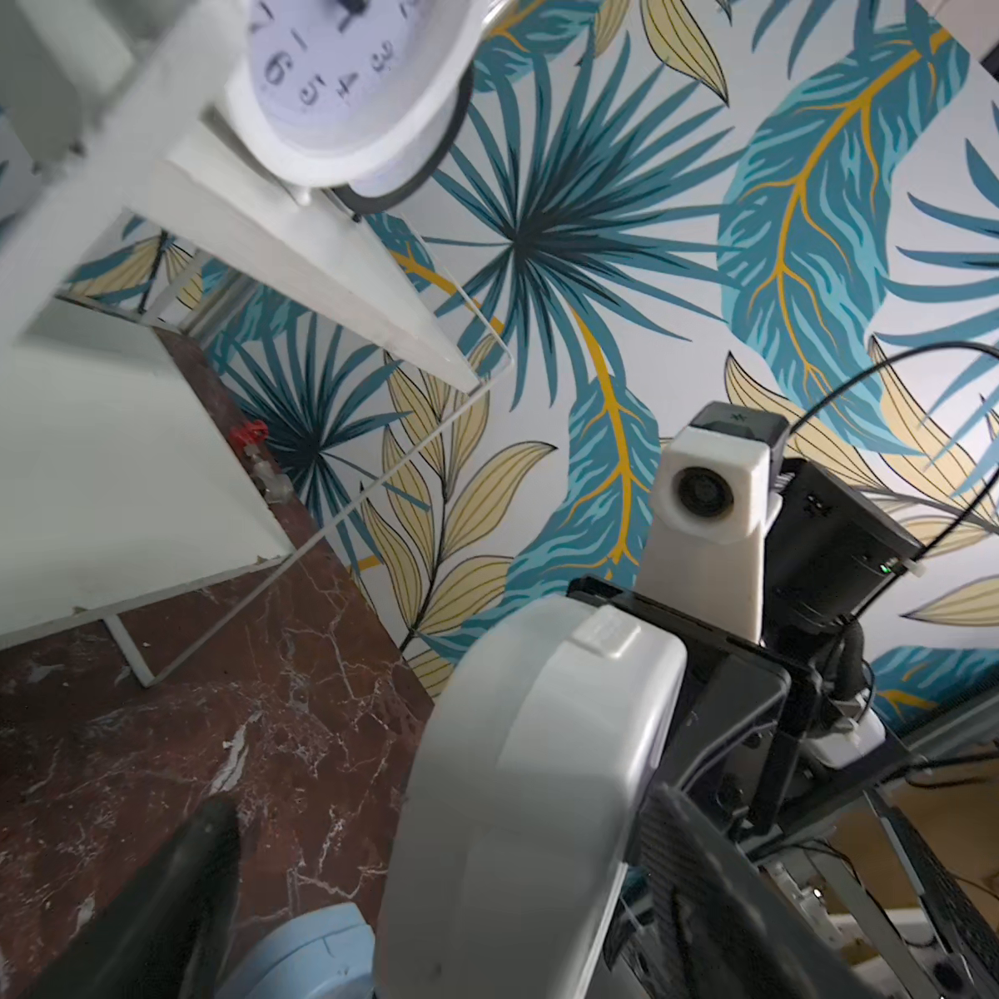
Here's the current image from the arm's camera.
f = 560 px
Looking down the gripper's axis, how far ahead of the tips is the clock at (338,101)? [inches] 5.3 inches.
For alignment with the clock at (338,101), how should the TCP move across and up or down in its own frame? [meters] 0.030 meters to the left and 0.111 meters up.
